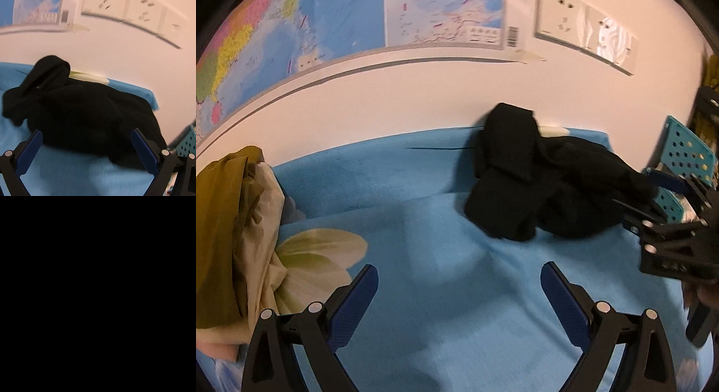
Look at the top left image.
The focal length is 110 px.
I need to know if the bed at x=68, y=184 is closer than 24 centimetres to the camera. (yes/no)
Yes
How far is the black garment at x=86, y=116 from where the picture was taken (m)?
0.165
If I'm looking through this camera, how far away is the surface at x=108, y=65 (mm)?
252
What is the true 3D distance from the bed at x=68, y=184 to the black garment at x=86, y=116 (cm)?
10.5
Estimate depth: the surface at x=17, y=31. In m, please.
0.184
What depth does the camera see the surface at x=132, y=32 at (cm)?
19.8
